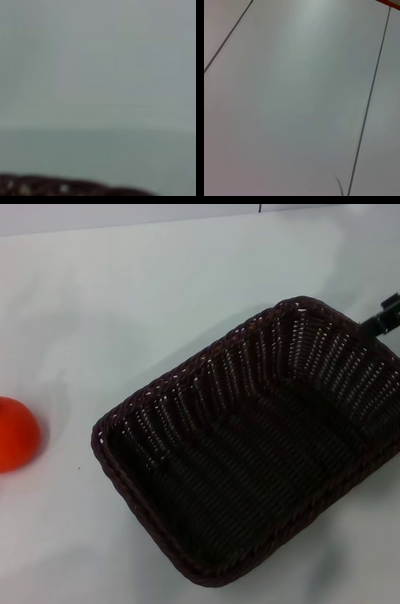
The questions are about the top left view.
1. Is the point at x=175, y=59 less than 200 mm away from where the picture was taken?
no
2. What's the camera depth reading for the point at x=145, y=111?
approximately 348 mm
3. If you measured straight from the point at x=76, y=134 to the point at x=7, y=165 with a ruler, what would you get?
approximately 45 mm
4. What depth does the camera see the point at x=7, y=165 at?
approximately 347 mm
5. What's the z-distance of the point at x=92, y=146 from the camera?
approximately 344 mm
